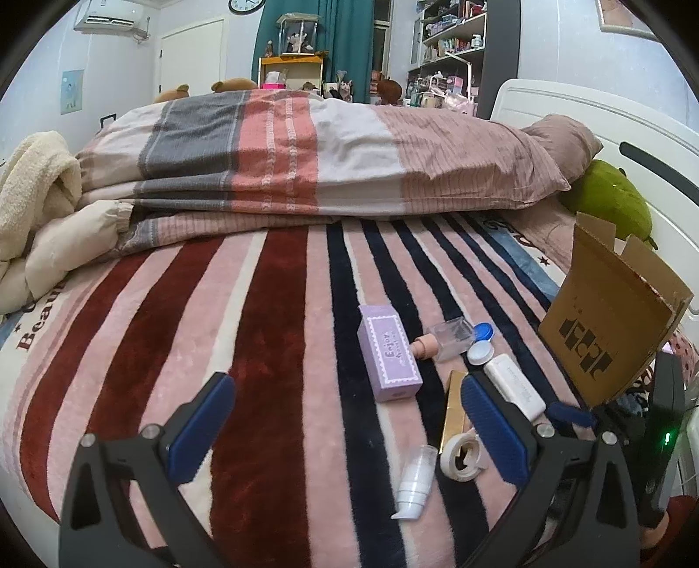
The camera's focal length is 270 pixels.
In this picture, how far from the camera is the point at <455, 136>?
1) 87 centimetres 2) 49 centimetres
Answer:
2) 49 centimetres
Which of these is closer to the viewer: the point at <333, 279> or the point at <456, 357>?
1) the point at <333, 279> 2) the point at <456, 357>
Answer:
2) the point at <456, 357>
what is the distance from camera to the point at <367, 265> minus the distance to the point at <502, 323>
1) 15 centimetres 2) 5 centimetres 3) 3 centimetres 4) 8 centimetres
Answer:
4) 8 centimetres
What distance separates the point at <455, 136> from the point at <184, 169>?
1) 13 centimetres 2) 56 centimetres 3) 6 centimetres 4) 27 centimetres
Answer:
2) 56 centimetres
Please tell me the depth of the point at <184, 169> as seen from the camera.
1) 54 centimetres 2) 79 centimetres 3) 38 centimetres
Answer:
3) 38 centimetres
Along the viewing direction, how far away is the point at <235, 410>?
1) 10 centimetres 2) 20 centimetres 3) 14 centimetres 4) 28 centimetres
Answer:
2) 20 centimetres
